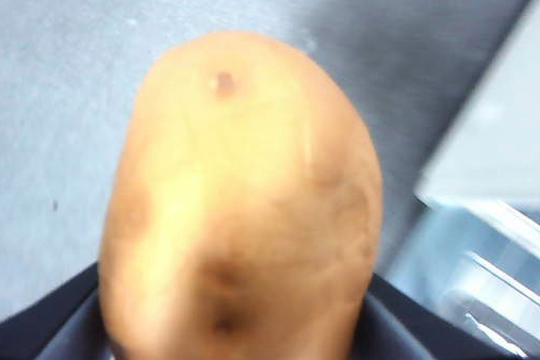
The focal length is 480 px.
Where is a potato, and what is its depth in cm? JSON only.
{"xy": [238, 255], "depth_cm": 8.0}
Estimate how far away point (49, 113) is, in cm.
26.0
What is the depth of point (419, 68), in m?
0.28
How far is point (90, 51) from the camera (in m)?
0.26
